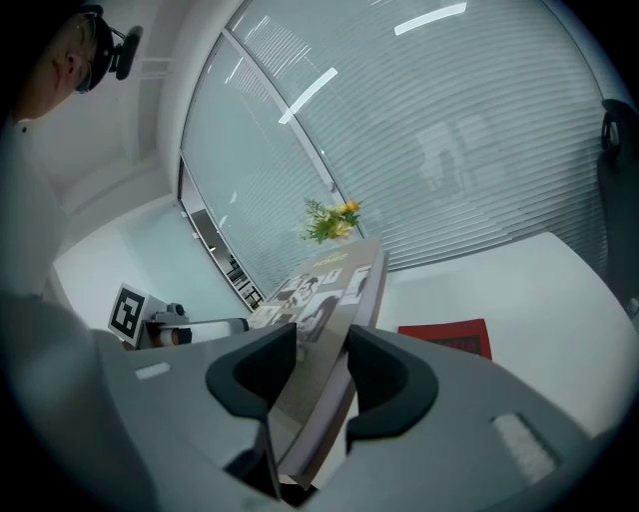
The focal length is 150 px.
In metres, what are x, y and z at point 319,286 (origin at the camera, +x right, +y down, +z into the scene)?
(0.000, 0.037, 0.150)

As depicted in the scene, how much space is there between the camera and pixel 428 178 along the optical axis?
0.359m

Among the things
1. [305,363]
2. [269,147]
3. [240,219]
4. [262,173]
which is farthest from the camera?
[240,219]

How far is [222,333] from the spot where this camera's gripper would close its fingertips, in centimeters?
9.9

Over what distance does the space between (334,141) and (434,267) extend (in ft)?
1.718

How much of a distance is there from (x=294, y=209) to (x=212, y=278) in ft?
6.220

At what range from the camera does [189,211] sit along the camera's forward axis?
1788mm

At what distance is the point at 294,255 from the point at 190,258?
1833mm

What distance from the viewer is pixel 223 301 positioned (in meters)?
1.836

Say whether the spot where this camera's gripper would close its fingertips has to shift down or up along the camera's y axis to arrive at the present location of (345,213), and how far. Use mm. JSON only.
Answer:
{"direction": "up", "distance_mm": 157}

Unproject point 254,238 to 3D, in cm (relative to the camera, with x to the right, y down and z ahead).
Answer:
(-44.0, -7.9, 95.1)

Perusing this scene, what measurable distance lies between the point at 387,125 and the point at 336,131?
0.162 meters

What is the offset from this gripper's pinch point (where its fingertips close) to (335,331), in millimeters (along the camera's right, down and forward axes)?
(19, 10, 1)

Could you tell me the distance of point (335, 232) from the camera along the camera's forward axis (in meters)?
0.395

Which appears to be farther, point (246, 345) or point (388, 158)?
point (388, 158)

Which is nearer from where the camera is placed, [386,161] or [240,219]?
[386,161]

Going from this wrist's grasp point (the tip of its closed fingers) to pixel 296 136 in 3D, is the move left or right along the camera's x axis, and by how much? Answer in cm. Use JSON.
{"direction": "left", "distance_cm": 8.4}

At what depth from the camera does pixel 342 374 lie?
0.094m

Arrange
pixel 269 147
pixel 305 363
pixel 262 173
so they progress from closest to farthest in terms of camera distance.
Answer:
1. pixel 305 363
2. pixel 269 147
3. pixel 262 173

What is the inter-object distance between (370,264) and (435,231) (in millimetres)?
426

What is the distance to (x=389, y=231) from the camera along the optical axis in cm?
50.0

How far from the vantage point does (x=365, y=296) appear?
0.124 m

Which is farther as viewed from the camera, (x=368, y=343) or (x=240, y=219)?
(x=240, y=219)

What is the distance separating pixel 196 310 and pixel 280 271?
158.3cm

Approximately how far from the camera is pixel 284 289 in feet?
0.595

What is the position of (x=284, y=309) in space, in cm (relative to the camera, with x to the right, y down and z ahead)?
(-3.7, 6.1, 14.7)

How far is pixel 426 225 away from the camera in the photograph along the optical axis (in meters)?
0.424
